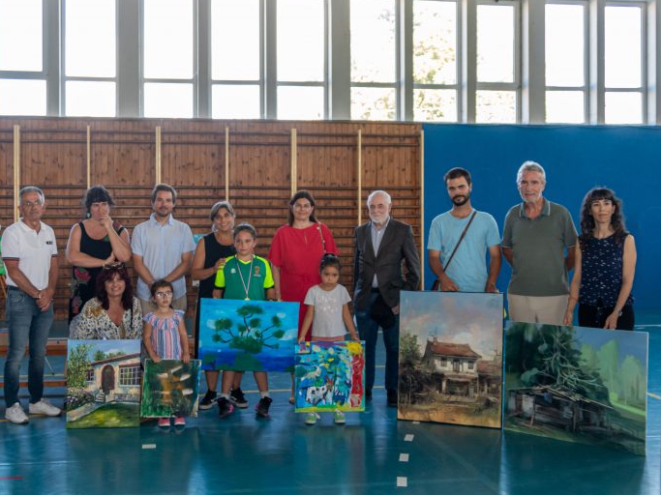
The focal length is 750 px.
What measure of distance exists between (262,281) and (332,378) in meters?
0.86

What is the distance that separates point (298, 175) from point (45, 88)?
4.28m

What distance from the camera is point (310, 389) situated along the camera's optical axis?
5.32 meters

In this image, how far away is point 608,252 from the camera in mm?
4688

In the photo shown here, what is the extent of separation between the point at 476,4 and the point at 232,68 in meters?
4.36

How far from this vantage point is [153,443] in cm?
485

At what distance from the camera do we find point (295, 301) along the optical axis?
563 centimetres

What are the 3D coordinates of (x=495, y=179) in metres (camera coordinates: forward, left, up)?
(12.72, -2.81, 1.16)

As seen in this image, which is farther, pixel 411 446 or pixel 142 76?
pixel 142 76

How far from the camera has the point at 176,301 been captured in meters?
5.84

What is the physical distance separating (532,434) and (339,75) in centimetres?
881

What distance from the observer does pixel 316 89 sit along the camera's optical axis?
42.2ft

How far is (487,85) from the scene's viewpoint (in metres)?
13.1

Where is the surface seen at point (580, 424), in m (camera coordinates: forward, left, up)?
(4.80, -1.63, -1.16)

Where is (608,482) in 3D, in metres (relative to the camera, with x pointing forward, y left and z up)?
(4.02, -1.52, -1.29)

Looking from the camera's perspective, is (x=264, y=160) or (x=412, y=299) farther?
(x=264, y=160)

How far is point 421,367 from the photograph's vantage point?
5339 millimetres

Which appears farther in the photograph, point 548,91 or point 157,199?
point 548,91

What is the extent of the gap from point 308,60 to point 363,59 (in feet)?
3.09

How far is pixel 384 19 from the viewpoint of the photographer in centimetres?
1300

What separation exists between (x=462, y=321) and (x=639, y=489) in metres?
1.71
